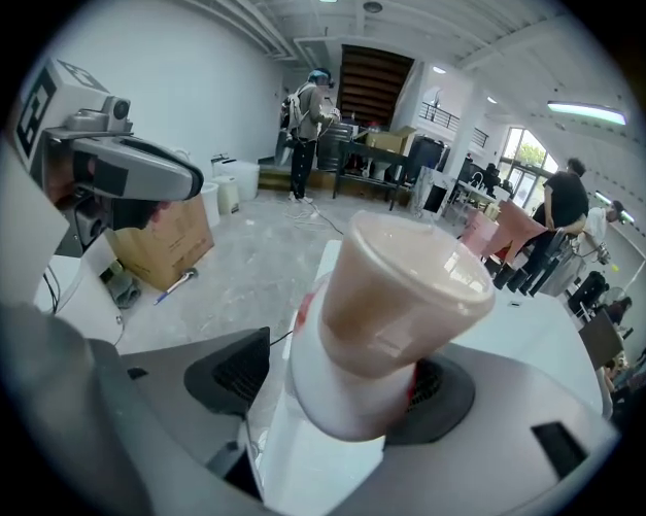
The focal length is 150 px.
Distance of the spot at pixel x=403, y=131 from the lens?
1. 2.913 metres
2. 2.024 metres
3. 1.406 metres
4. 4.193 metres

2

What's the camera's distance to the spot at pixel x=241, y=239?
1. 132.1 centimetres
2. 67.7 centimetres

1

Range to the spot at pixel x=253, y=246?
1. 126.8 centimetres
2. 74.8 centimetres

1

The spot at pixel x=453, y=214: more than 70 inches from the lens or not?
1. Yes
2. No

1

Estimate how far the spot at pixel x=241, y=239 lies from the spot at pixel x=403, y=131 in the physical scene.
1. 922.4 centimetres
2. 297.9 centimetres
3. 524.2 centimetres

2

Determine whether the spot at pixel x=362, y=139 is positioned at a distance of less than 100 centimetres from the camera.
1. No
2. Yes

1

